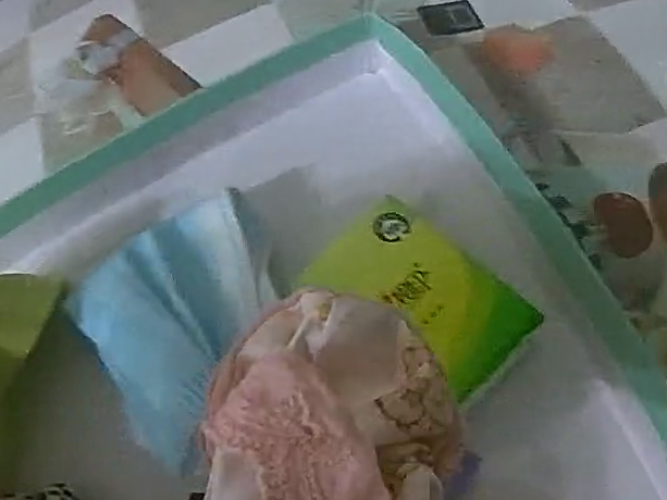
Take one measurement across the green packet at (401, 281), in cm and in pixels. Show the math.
Physical span ~ 6.3 cm
Endpoints: (340, 235), (507, 362)
Span in the image = sqrt((507 - 340)**2 + (362 - 235)**2) = 210 px
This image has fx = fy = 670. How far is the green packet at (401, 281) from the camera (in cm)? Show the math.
Distance from the camera = focal length * physical span / span in the image = 670 * 6.3 / 210 = 20.1 cm
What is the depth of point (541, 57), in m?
0.245
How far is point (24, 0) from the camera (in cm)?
33.7
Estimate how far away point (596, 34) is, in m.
0.244
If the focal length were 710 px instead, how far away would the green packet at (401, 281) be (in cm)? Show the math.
Distance from the camera = focal length * physical span / span in the image = 710 * 6.3 / 210 = 21.3 cm
